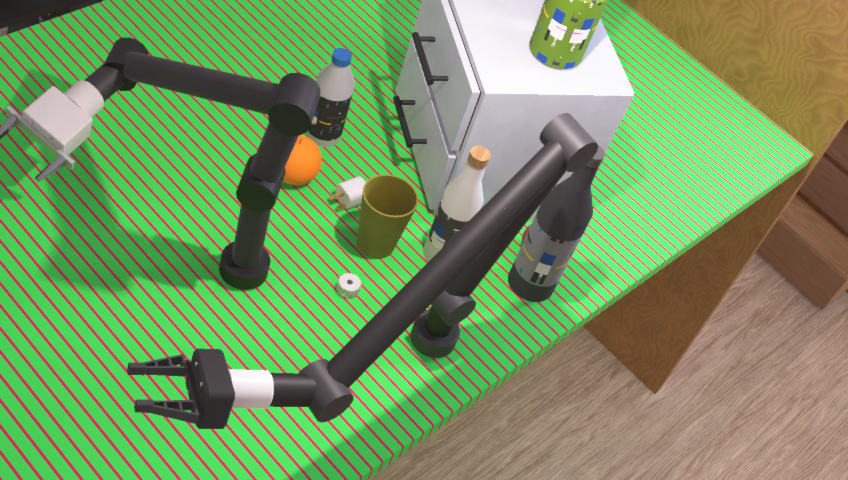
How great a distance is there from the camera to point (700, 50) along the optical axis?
2373mm

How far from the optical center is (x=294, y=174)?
1.88m

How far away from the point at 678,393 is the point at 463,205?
4.356 ft

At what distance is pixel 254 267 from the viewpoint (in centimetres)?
175.7

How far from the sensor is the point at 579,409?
9.222ft

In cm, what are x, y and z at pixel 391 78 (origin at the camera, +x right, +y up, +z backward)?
(-5.8, 28.6, -214.2)

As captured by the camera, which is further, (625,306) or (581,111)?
(625,306)

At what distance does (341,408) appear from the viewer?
4.829ft

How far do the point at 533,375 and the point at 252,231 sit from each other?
129.8 cm

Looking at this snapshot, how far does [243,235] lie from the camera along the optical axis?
1.70 metres

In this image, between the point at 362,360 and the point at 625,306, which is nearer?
the point at 362,360

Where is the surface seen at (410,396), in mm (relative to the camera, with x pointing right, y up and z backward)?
(-19, -222, -1719)

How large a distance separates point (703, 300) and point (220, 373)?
1.51 metres

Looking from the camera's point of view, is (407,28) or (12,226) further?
(407,28)

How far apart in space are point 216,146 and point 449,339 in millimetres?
506

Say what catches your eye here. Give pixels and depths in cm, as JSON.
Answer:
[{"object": "cup", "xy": [379, 226], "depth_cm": 179.7}, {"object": "charger", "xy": [349, 193], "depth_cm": 189.6}]

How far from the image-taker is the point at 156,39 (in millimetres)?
2065

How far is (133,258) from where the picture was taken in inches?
69.28
